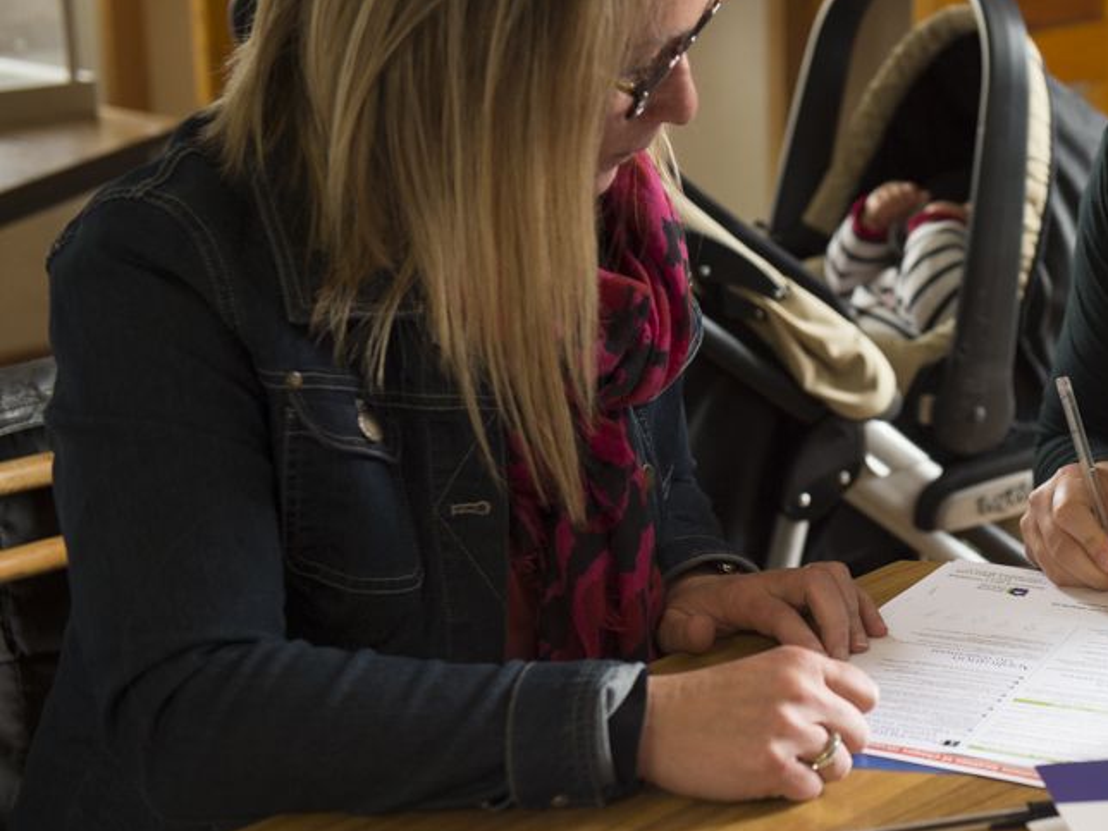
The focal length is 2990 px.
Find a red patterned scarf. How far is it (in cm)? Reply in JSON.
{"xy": [616, 525], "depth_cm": 171.3}
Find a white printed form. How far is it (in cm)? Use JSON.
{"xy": [1046, 668], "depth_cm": 158.9}
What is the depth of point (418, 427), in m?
1.59
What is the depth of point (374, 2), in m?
1.50
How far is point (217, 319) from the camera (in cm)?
150.6
